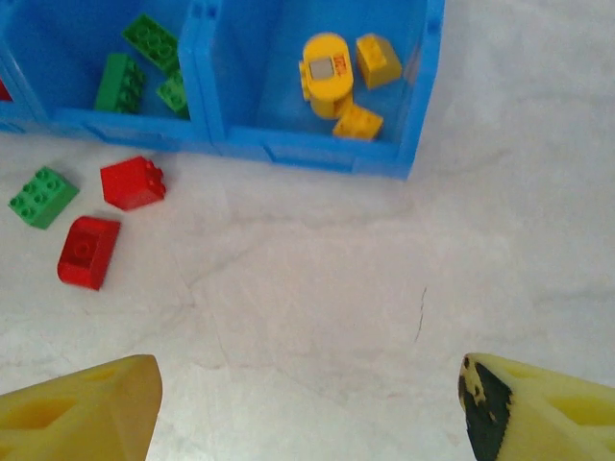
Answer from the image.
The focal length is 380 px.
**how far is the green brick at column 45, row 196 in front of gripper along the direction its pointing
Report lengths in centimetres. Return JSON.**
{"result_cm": 24.3}

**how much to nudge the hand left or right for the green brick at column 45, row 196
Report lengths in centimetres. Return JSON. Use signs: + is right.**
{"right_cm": -23.1}

